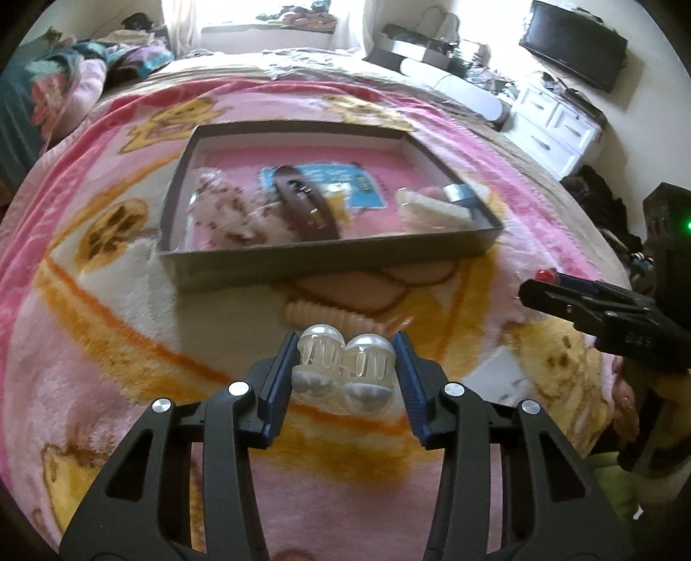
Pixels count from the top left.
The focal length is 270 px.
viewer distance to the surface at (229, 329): 0.16 meters.
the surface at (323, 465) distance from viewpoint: 0.11 meters.
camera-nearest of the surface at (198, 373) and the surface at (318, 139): The surface at (198, 373).
